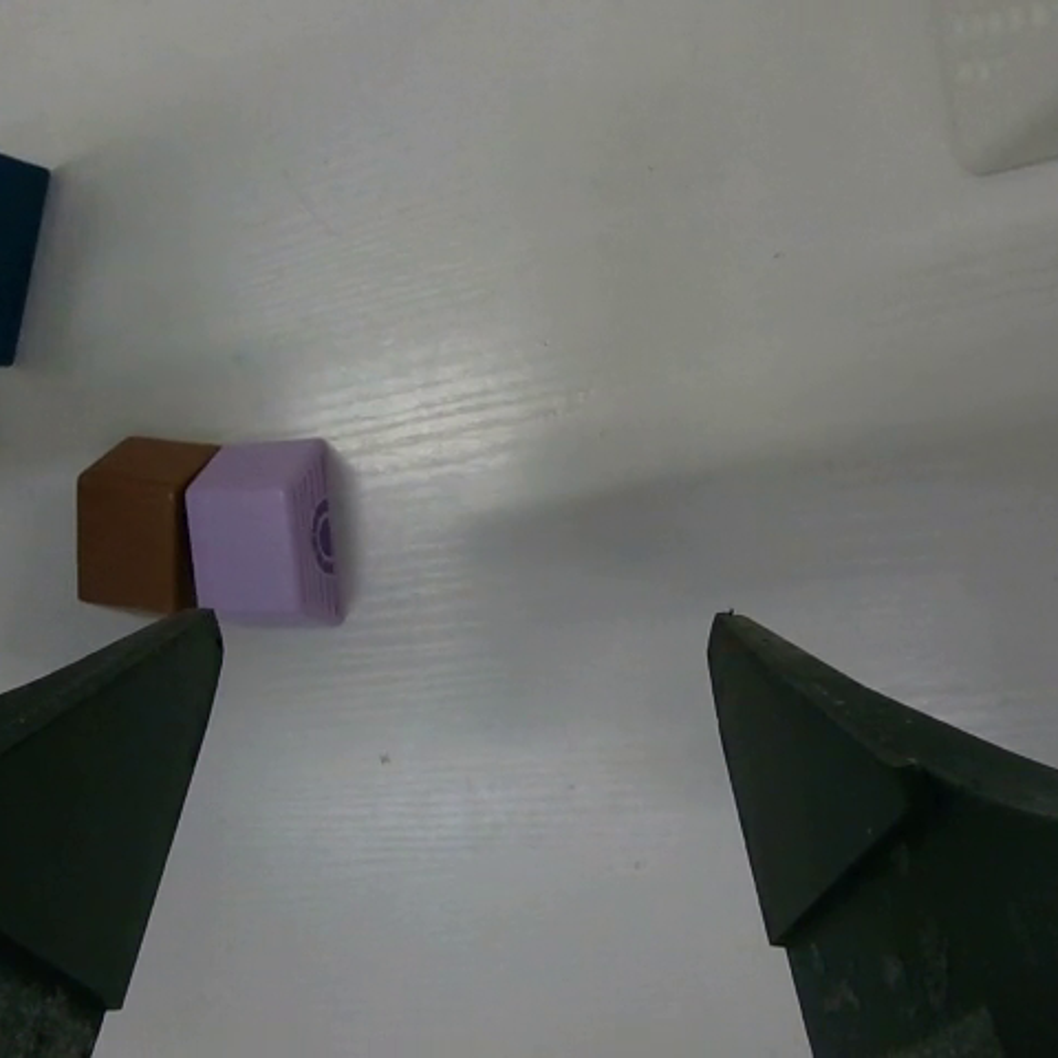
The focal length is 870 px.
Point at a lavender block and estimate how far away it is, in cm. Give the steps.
Pixel: (256, 505)
Endpoints: (253, 443), (270, 623)
Size in the image = sqrt((270 - 253)^2 + (623 - 443)^2) = 181 px
Physical size: about 4.9 cm
Distance = focal length * physical size / size in the image = 870 * 4.9 / 181 = 23.6 cm
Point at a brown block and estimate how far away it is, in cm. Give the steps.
Pixel: (133, 538)
Endpoints: (127, 606), (151, 440)
Size in the image = sqrt((151 - 127)^2 + (606 - 440)^2) = 168 px
Physical size: about 4.6 cm
Distance = focal length * physical size / size in the image = 870 * 4.6 / 168 = 23.8 cm
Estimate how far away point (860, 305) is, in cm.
20.3
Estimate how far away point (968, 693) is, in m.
0.21
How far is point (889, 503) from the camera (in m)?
0.21
